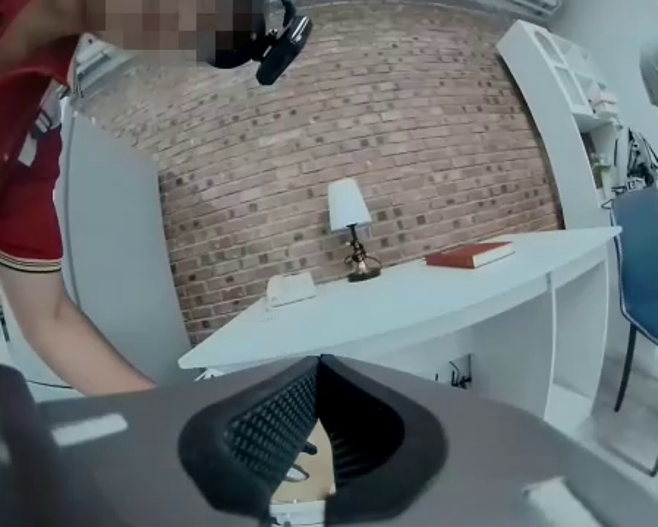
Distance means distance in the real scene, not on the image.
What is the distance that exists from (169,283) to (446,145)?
146.6cm

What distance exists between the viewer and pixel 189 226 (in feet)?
3.09

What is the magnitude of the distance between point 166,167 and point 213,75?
0.58 meters

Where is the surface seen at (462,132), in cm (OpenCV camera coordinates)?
(69.9, -67.5, 94.5)

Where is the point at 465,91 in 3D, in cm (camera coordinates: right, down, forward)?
(77.4, -95.7, 92.9)

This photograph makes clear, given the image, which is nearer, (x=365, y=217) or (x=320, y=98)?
(x=365, y=217)

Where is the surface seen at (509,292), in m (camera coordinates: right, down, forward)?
(0.408, 0.068, 0.423)

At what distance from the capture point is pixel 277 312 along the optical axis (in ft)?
2.10

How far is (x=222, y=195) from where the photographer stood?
938mm

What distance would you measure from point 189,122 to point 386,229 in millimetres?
1139

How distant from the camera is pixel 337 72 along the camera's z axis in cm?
91.4

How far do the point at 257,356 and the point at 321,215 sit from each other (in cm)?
70.6

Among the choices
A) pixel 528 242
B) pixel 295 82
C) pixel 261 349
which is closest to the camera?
pixel 261 349

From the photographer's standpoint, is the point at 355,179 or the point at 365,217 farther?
the point at 355,179

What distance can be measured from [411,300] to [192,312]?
0.99 meters

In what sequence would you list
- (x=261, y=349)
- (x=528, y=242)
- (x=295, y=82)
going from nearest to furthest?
(x=261, y=349)
(x=528, y=242)
(x=295, y=82)

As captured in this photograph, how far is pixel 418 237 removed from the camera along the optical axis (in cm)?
97.2

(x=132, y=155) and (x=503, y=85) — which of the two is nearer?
(x=132, y=155)

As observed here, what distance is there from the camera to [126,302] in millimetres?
576

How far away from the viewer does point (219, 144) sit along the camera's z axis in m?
0.92

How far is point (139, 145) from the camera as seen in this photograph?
2.966ft

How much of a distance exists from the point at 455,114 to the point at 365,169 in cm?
61.2

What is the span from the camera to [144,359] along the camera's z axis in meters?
0.60
